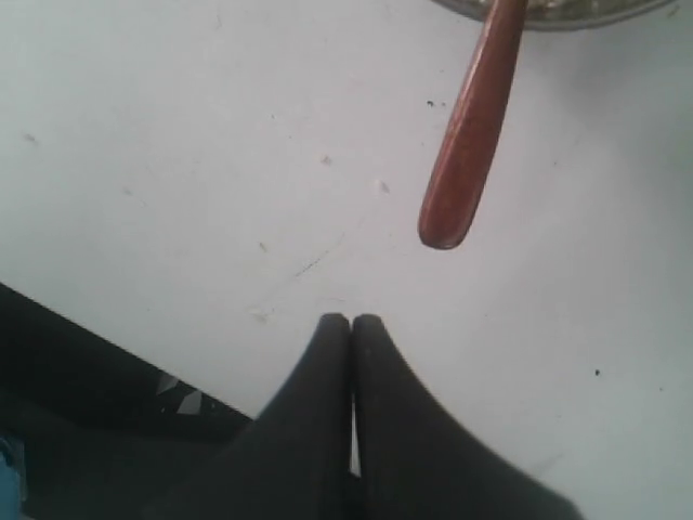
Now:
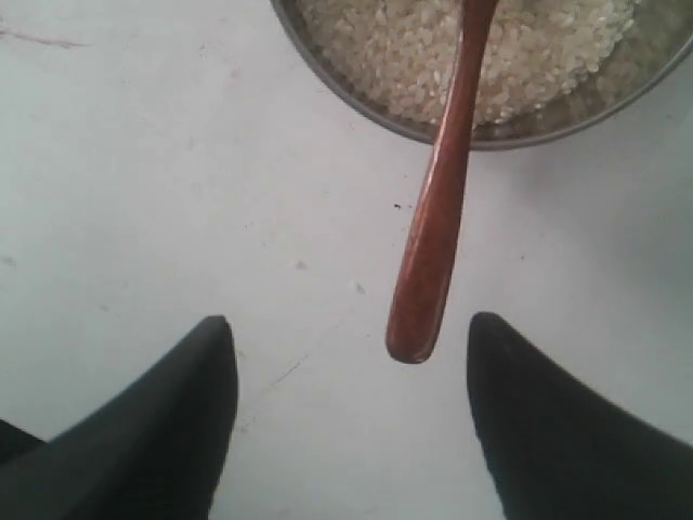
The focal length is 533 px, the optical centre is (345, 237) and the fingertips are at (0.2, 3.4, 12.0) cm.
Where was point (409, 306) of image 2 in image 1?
[446, 190]
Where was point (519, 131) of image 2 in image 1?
[572, 15]
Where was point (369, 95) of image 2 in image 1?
out of view
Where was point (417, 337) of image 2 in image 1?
[451, 222]
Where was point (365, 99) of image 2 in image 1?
out of view
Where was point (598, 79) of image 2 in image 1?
out of view
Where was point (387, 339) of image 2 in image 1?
[419, 224]
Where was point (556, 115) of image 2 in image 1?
[612, 0]
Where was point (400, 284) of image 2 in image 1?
[438, 167]
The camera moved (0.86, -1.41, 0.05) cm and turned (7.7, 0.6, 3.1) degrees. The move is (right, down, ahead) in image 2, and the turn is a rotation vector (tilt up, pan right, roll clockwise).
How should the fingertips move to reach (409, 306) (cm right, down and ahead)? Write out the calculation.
In image 1: (446, 190)
Lens distortion: small
Corrected for the turn = (446, 190) rotated by (-7.7, -0.6, -3.1) degrees = (439, 257)
Disparity in y = 257 − 306 = -49 px
Pixels from centre = 257 − 237 = 20 px
Depth = (focal length × move down − pixels from centre × move ahead) / disparity = (533 × (-1.41) − 20 × 0.05) / (-49) = (-751.53 − 1) / (-49) = -752.53 / (-49) = 15.4 cm
Right of the camera = (x − centre x) × depth / focal length = (409 − 345) × 15.4 / 533 = 1.8 cm
Down from the camera = (y − centre y) × depth / focal length = (306 − 237) × 15.4 / 533 = 2.0 cm
Offset = (right, down, depth) − fingertips = (1.8, 2.0, 15.4) − (0.2, 3.4, 12.0) = (1.6, -1.4, 3.4) cm
Between the fingers? no
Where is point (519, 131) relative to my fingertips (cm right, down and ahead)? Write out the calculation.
In image 1: (572, 15)
Lens distortion: small
Corrected for the turn = (572, 15) rotated by (-7.7, -0.6, -3.1) degrees = (545, 85)
Disparity in y = 85 − 131 = -46 px
Pixels from centre = 85 − 237 = -152 px
Depth = (focal length × move down − pixels from centre × move ahead) / disparity = (533 × (-1.41) − (-152) × 0.05) / (-46) = (-751.53 − (-7.6)) / (-46) = -743.93 / (-46) = 16.2 cm
Right of the camera = (x − centre x) × depth / focal length = (519 − 345) × 16.2 / 533 = 5.3 cm
Down from the camera = (y − centre y) × depth / focal length = (131 − 237) × 16.2 / 533 = -3.2 cm
Offset = (right, down, depth) − fingertips = (5.3, -3.2, 16.2) − (0.2, 3.4, 12.0) = (5.1, -6.6, 4.2) cm
Between the fingers? no
